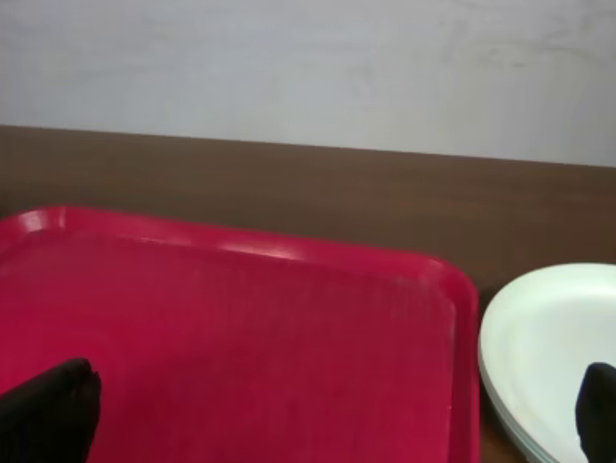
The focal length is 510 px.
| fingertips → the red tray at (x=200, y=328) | 275 millimetres |
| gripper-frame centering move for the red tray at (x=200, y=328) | 94 millimetres to the left and 153 millimetres down |
